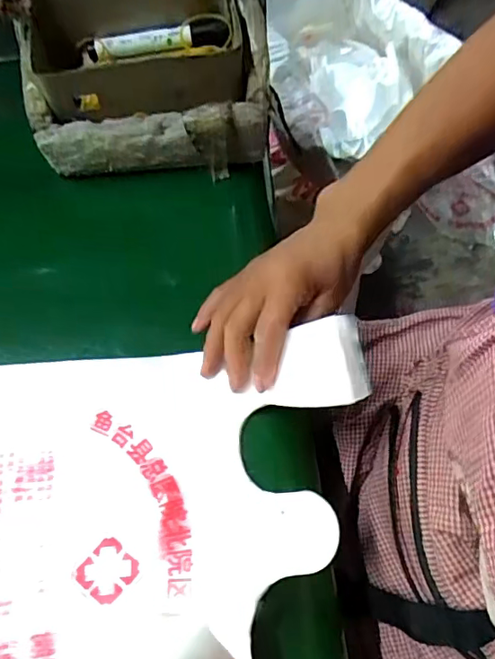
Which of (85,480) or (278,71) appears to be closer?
(85,480)

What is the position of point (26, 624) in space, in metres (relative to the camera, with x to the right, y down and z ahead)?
(-0.147, 0.197, 0.313)

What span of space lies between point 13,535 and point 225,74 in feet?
1.309

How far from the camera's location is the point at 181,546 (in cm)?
33.4

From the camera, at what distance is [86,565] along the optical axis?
329 mm

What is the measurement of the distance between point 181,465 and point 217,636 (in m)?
0.120

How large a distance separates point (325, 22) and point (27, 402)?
0.763m

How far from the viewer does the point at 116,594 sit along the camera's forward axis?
31.6 centimetres

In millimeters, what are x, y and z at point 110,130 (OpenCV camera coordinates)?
(-111, -156, 458)

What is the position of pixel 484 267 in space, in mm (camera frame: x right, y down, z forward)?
(552, -129, 1241)

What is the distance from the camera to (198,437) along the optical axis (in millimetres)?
377

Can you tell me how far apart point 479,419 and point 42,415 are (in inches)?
11.70

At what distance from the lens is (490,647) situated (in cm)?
32.5

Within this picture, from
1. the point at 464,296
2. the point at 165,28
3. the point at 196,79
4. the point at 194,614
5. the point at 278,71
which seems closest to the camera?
the point at 194,614

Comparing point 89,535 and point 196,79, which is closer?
point 89,535

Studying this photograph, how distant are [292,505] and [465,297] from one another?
1.005 metres

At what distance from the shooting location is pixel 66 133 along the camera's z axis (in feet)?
1.497

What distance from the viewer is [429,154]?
0.394 m

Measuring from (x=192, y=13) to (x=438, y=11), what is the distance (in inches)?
52.22

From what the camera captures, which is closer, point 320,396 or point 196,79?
point 320,396

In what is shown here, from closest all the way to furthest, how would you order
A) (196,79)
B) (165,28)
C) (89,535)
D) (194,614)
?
(194,614) < (89,535) < (196,79) < (165,28)

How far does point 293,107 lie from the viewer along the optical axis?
74.3 centimetres

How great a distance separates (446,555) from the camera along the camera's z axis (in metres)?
0.343
